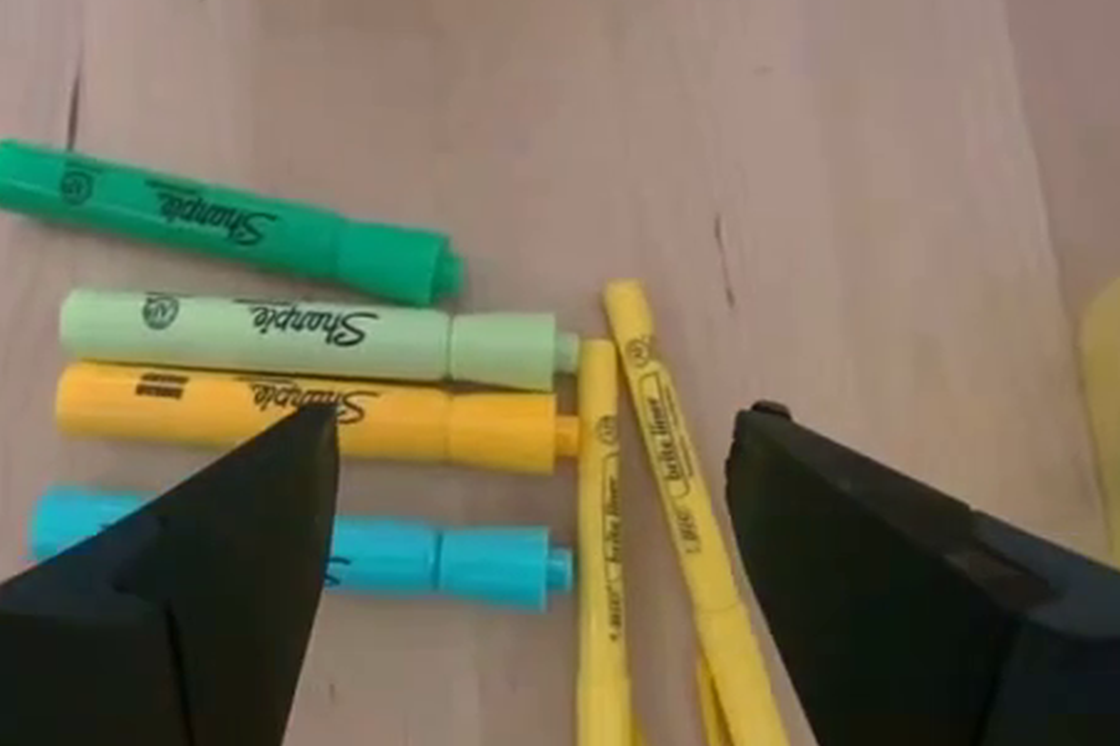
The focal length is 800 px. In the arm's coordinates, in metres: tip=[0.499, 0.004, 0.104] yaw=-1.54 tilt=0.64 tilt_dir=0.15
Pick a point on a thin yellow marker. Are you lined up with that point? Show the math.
Thin yellow marker: pixel (605, 732)
Spot straight below the gripper: (522, 499)
Error right in the picture: about 0.017 m
Error up in the picture: about -0.049 m
Picture right, in the arm's axes = (cos(yaw), sin(yaw)) = (cos(-1.54), sin(-1.54)) = (0.031, -1.000)
Picture up, in the arm's axes = (-sin(yaw), cos(yaw)) = (1.000, 0.031)
Move = error right * picture right + error up * picture up = 0.017 * (0.031, -1.000) + (-0.049) * (1.000, 0.031) = (-0.048, -0.019) m
Target = tip + move = (0.499, 0.004) + (-0.048, -0.019) = (0.451, -0.015) m
Distance to move = sqrt((-0.048)^2 + (-0.019)^2) = 0.052 m
Lined up (within 0.02 m)? 0.052 >= 0.02, so no
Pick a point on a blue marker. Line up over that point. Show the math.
Blue marker: pixel (499, 566)
Spot straight below the gripper: (522, 499)
Error right in the picture: about -0.005 m
Error up in the picture: about -0.015 m
Picture right, in the arm's axes = (cos(yaw), sin(yaw)) = (cos(-1.54), sin(-1.54)) = (0.031, -1.000)
Picture up, in the arm's axes = (-sin(yaw), cos(yaw)) = (1.000, 0.031)
Move = error right * picture right + error up * picture up = -0.005 * (0.031, -1.000) + (-0.015) * (1.000, 0.031) = (-0.015, 0.005) m
Target = tip + move = (0.499, 0.004) + (-0.015, 0.005) = (0.484, 0.009) m
Distance to move = sqrt((-0.015)^2 + 0.005^2) = 0.016 m
Lined up already (within 0.02 m)? 0.016 < 0.02, so yes
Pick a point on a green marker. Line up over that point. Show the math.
Green marker: pixel (60, 187)
Spot straight below the gripper: (522, 499)
Error right in the picture: about -0.111 m
Error up in the picture: about 0.074 m
Picture right, in the arm's axes = (cos(yaw), sin(yaw)) = (cos(-1.54), sin(-1.54)) = (0.031, -1.000)
Picture up, in the arm's axes = (-sin(yaw), cos(yaw)) = (1.000, 0.031)
Move = error right * picture right + error up * picture up = -0.111 * (0.031, -1.000) + 0.074 * (1.000, 0.031) = (0.071, 0.113) m
Target = tip + move = (0.499, 0.004) + (0.071, 0.113) = (0.570, 0.117) m
Distance to move = sqrt(0.071^2 + 0.113^2) = 0.133 m
Lined up already (within 0.02 m)? 0.133 >= 0.02, so no
